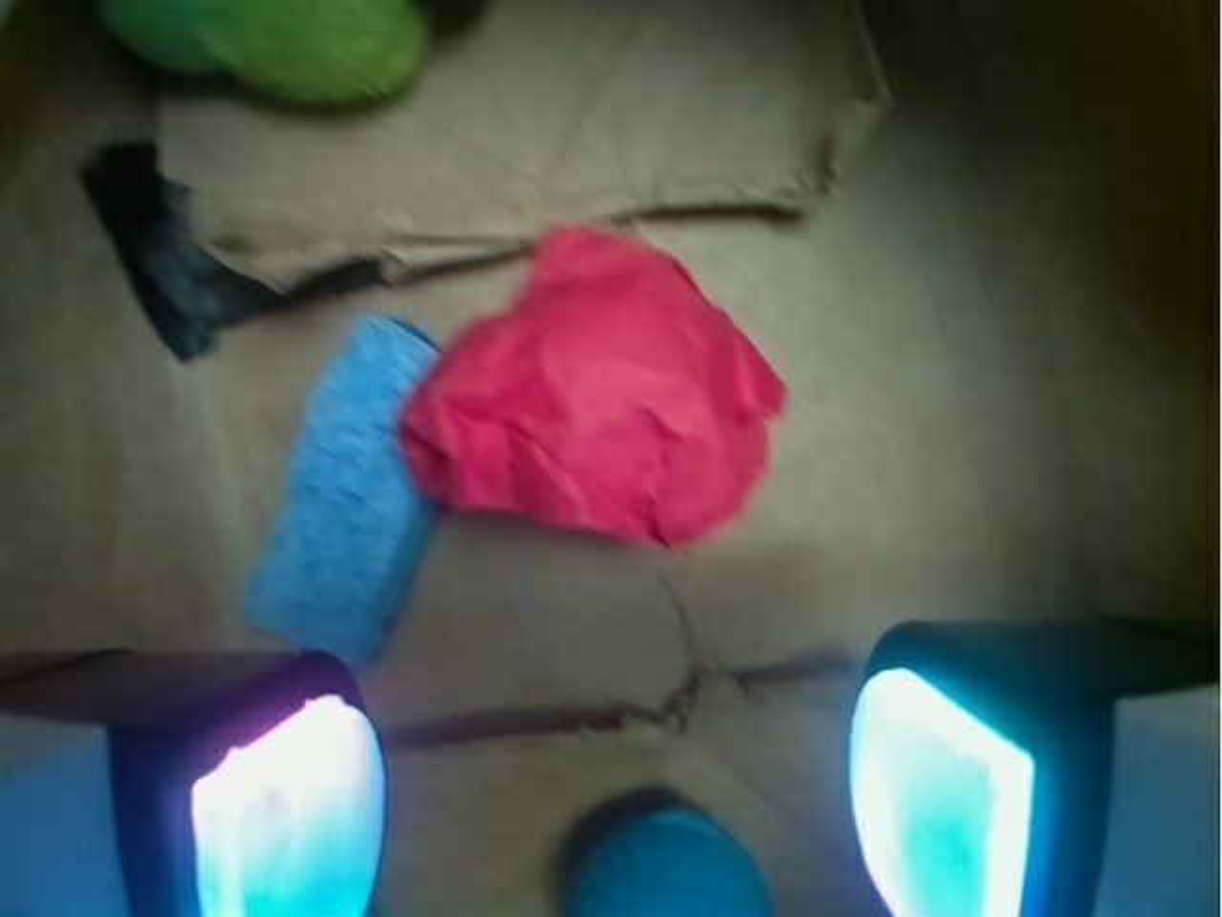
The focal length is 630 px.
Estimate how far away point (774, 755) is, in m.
0.133
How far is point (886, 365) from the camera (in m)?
0.133
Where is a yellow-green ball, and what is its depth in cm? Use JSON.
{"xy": [277, 39], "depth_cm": 10.6}
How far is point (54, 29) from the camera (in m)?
0.105
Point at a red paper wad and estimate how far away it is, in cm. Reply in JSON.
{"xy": [592, 392], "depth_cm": 9.1}
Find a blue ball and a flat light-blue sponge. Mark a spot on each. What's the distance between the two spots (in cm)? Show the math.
Blue ball: pixel (659, 860), depth ≈ 11.3 cm
Flat light-blue sponge: pixel (344, 497), depth ≈ 12.1 cm
Gap in the image plane ≈ 9.0 cm
Depth gap = 12.1 − 11.3 = 0.8 cm
Straight-line distance = √(gap in the image plane² + depth gap²) = √(9.0² + 0.8²) = 9.0 cm
